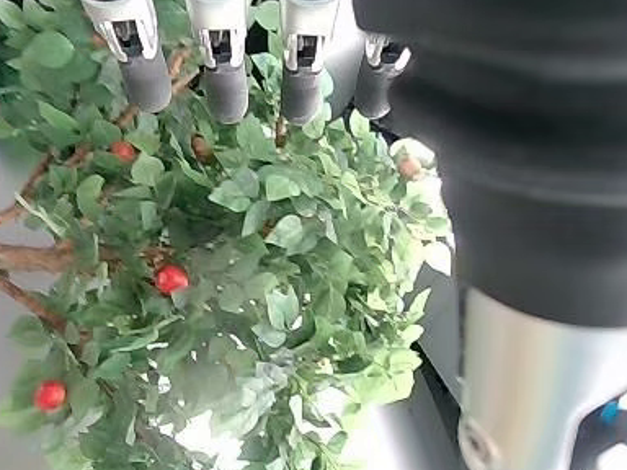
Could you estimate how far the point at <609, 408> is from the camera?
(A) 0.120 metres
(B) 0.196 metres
A

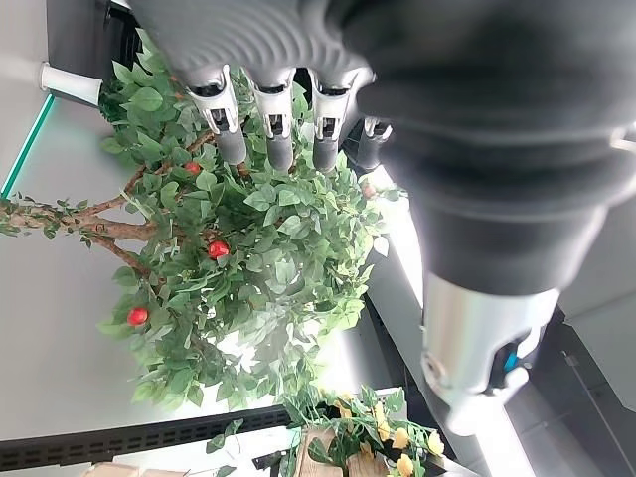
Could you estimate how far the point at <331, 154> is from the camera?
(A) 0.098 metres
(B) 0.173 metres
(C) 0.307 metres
B

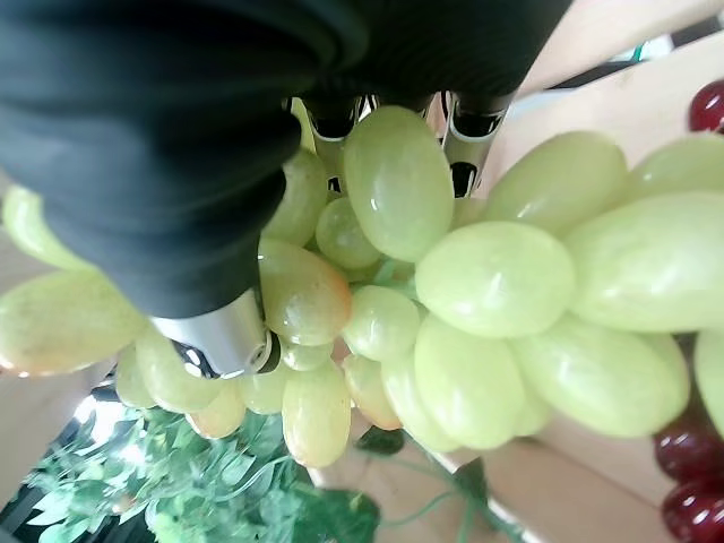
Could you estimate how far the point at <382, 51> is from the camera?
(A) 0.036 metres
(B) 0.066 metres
B

